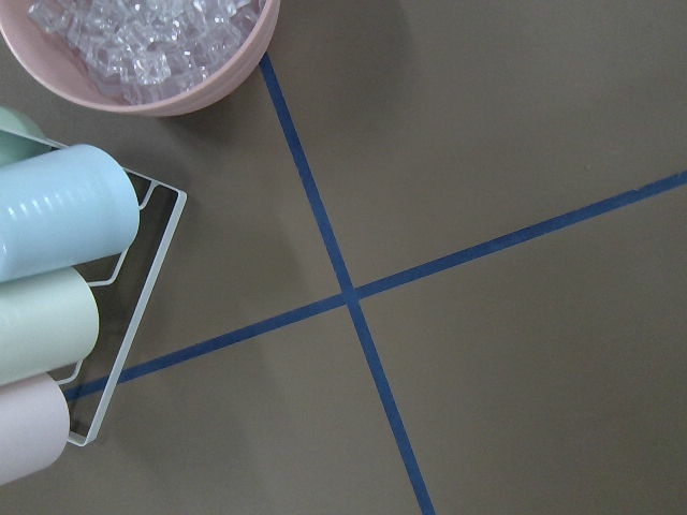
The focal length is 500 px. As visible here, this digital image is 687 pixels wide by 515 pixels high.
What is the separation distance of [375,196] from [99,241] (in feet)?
0.66

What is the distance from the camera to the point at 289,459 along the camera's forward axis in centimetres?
39.9

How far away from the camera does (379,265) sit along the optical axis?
15.54 inches

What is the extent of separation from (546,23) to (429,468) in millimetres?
358

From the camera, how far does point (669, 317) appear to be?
37.5 cm

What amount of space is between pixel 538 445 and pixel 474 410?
0.05 m

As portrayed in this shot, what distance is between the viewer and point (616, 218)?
0.38m

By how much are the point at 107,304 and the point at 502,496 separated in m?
0.35

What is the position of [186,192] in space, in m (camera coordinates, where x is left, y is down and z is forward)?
(0.129, -0.056, 0.409)

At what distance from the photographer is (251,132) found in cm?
40.5

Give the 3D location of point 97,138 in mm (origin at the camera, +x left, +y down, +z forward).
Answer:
(206, -101, 416)

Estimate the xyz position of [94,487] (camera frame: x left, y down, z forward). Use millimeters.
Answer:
(207, 189, 413)

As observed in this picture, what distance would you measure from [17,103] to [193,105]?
18.4 centimetres

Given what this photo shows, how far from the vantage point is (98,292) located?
16.26 inches

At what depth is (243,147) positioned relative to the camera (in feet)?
1.33

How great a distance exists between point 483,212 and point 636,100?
0.14 meters

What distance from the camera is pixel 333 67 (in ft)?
1.31

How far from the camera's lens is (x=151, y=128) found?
41.2cm
